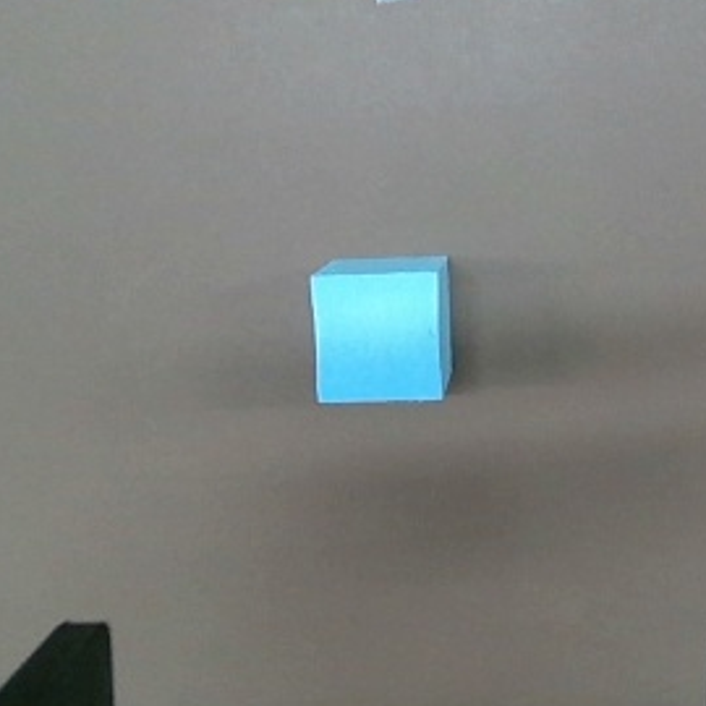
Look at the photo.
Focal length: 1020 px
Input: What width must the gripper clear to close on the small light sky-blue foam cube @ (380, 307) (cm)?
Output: 6.1 centimeters
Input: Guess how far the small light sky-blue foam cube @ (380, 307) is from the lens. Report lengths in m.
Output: 0.463 meters
